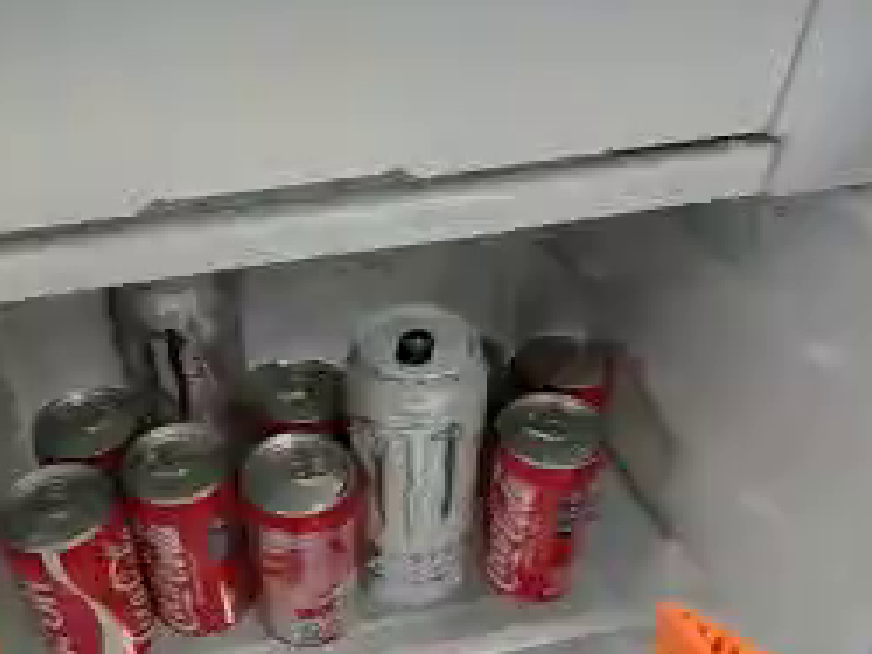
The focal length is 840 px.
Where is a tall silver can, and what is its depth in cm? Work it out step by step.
Pixel: (176, 327)
Opposite edges: (127, 364), (241, 345)
Size in pixels = √((241 − 127)² + (364 − 345)²) = 116 px
True size ≈ 6.2 cm
Depth = focal length × true size / size in pixels = 840 × 6.2 / 116 = 44.9 cm
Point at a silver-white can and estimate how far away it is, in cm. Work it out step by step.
Pixel: (418, 358)
Opposite edges: (355, 456), (481, 456)
Size in pixels = 481 − 355 = 126 px
True size ≈ 5.8 cm
Depth = focal length × true size / size in pixels = 840 × 5.8 / 126 = 38.7 cm
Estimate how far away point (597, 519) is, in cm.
49.1
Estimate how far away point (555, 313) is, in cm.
55.0
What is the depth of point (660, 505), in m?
0.484
